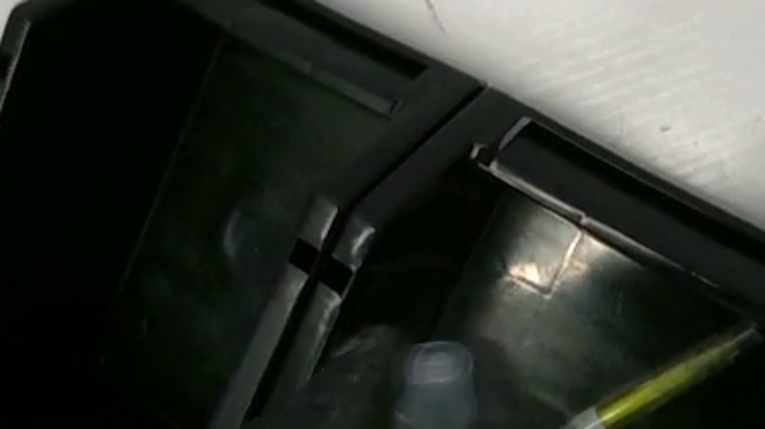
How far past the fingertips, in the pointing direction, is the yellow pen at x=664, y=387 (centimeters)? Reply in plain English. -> Roughly 4.0cm ahead of the tips.
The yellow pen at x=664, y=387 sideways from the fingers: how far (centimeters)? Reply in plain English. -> For the yellow pen at x=664, y=387: 6.6cm right.
